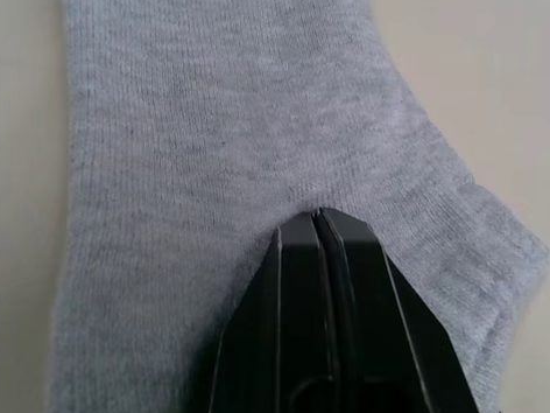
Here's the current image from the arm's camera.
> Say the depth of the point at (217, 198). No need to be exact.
That's 9 cm.
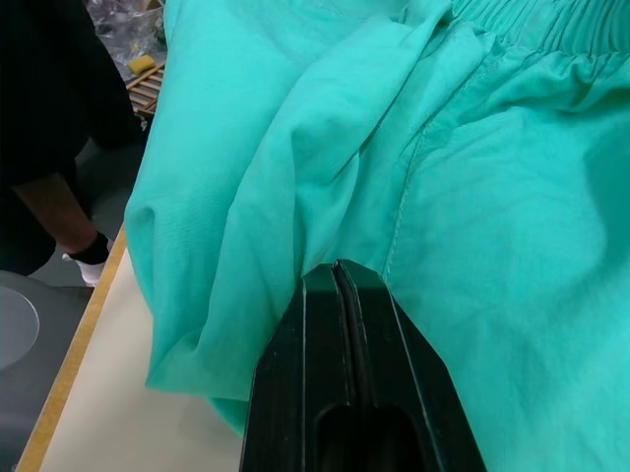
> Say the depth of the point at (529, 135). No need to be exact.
That's 11 cm.
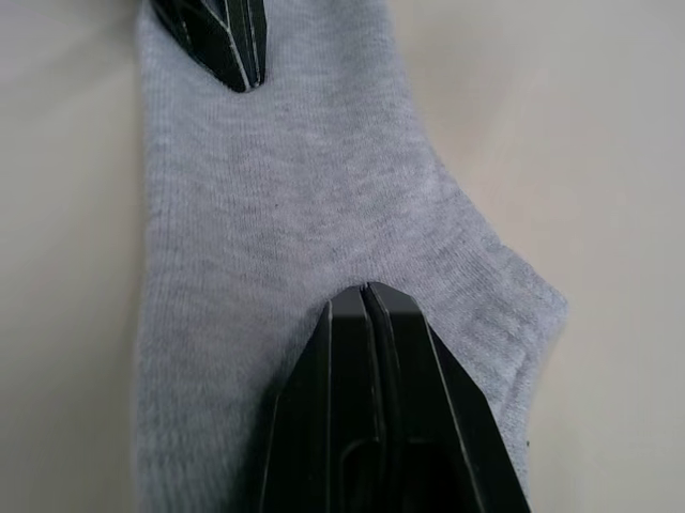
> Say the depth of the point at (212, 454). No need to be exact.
That's 6 cm.
